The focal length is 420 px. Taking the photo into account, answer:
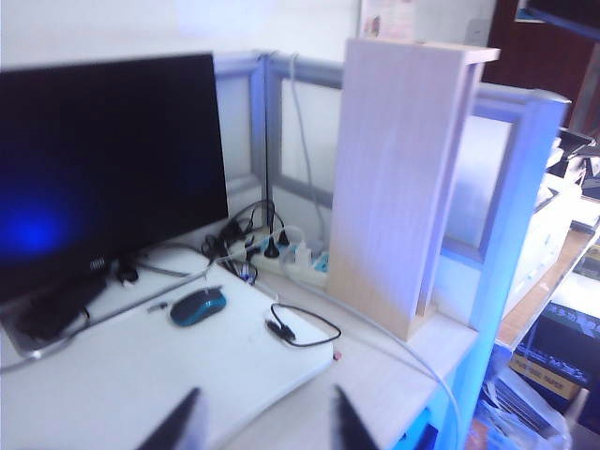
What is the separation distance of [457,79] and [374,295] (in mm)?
421

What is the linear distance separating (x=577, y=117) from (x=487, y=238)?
4.334 feet

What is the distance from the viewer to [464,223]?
0.780 metres

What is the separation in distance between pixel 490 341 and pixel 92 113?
0.804 meters

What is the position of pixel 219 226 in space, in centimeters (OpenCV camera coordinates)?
(-21.7, 0.1, 104.8)

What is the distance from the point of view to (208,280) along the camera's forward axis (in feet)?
2.791

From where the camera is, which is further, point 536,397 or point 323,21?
point 536,397

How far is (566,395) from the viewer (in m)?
1.399

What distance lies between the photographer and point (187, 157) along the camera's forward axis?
30.67 inches

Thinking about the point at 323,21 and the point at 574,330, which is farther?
the point at 574,330

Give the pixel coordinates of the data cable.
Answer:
(282, 330)

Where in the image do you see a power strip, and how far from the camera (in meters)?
(291, 262), 0.971 meters

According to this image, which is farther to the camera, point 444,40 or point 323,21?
point 444,40

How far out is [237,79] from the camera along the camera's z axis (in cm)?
96.7

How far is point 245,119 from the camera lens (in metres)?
1.026

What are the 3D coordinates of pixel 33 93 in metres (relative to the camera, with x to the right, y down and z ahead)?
(-0.369, -0.179, 0.573)

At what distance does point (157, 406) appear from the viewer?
589 mm

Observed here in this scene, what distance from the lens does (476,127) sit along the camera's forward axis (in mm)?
705

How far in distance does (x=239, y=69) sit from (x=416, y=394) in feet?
2.408
